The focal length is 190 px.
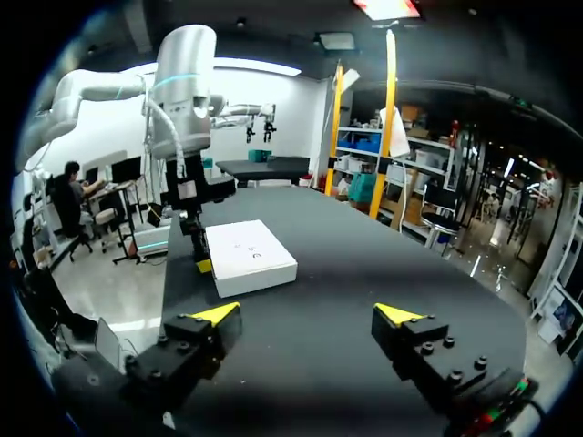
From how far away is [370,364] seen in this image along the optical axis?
0.198 m

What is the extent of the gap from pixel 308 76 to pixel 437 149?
110.48 inches

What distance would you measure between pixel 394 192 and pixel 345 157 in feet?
3.797

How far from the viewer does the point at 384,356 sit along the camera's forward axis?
0.209m

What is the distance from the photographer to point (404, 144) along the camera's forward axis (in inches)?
26.70

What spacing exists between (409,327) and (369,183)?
307.0 centimetres

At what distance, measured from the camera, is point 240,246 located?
0.353m

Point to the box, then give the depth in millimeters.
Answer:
(250, 259), 321 millimeters

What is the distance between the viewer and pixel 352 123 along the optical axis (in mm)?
3402

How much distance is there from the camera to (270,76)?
8.468 feet

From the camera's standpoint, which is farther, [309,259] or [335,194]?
[335,194]

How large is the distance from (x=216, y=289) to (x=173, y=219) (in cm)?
39.3

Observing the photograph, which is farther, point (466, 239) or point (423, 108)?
point (466, 239)

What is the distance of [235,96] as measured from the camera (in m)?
2.480

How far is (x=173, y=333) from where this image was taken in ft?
0.197

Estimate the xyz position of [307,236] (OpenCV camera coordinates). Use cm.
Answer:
(0.7, 0.7, 52.1)

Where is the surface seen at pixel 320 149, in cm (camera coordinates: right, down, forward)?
(31.1, -168.7, 357.6)

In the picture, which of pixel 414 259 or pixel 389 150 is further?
pixel 389 150
